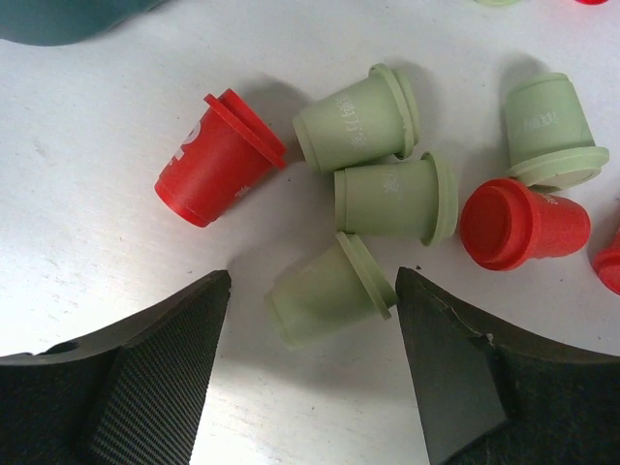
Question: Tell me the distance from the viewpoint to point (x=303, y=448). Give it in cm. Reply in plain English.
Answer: From the viewpoint of this photo, point (x=303, y=448) is 15.4 centimeters away.

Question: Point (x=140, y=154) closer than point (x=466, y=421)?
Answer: nope

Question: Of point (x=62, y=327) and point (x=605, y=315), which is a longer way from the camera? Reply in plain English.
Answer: Ranking point (x=62, y=327) and point (x=605, y=315) by depth, the farther comes out as point (x=605, y=315).

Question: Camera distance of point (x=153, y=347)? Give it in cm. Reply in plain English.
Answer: The z-distance from the camera to point (x=153, y=347) is 8.4 centimeters.

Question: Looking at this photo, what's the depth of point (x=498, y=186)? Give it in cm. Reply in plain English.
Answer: Along the camera's viewing axis, point (x=498, y=186) is 14.7 centimeters out.

